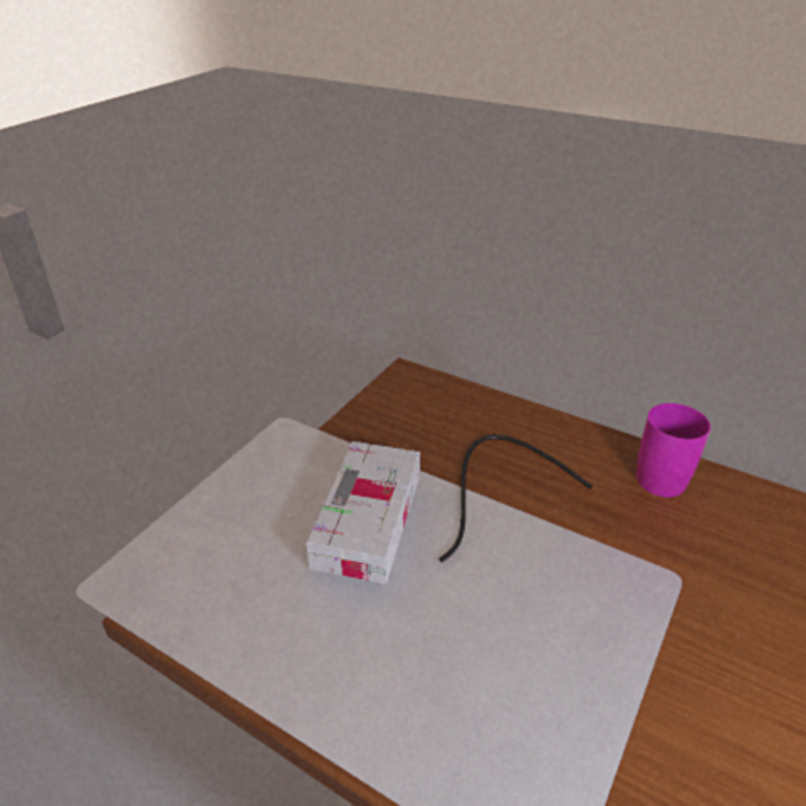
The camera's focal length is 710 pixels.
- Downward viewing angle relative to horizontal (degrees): 37
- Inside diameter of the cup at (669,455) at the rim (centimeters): 6.7
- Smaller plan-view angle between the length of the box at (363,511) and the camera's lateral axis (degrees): 77
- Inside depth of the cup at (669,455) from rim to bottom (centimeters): 9.1
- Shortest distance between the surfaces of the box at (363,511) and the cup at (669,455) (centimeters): 26.8
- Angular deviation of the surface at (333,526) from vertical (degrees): 90
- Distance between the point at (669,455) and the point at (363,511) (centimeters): 36.0
